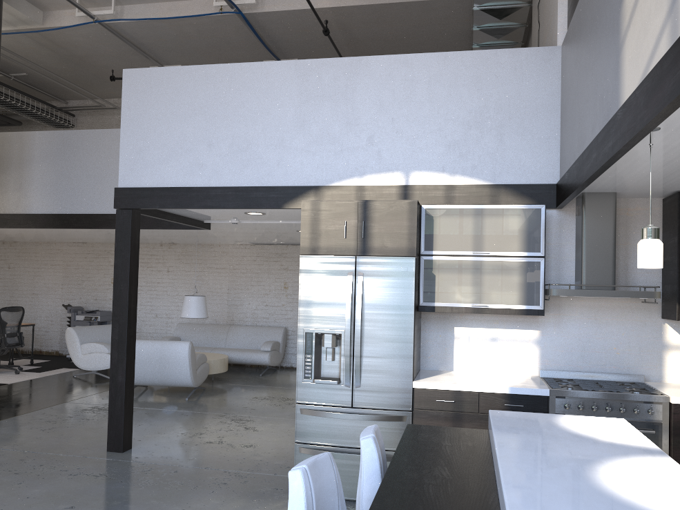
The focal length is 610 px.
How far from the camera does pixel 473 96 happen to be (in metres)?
5.00

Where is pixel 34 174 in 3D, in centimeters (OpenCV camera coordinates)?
(-405, -106, 810)

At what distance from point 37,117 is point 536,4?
9375 mm

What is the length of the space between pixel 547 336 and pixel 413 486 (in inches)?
120

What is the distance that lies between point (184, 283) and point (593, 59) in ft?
31.1

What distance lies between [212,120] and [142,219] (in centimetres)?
275

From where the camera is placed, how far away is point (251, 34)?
900 cm

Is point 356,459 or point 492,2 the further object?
point 492,2

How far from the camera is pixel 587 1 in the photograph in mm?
3827

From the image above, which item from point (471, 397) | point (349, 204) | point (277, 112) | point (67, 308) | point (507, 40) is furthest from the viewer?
point (67, 308)

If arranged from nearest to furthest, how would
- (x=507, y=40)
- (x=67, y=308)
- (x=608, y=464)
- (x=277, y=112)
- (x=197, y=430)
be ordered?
1. (x=608, y=464)
2. (x=277, y=112)
3. (x=197, y=430)
4. (x=507, y=40)
5. (x=67, y=308)

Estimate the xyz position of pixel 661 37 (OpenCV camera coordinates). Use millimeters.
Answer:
(1202, -814, 2311)

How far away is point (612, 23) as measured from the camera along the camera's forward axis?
311cm

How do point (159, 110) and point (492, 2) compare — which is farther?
point (492, 2)

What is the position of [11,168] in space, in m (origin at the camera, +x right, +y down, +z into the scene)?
(-4.39, -1.15, 8.18)

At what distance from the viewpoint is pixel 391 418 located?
4.29 metres

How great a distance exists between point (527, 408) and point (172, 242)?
28.4 feet

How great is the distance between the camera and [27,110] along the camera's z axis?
11204 millimetres

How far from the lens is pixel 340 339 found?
453cm

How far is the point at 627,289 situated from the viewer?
469cm

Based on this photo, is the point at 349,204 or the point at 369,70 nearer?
the point at 349,204

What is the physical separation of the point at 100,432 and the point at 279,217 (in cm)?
289

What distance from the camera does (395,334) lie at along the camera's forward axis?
171 inches
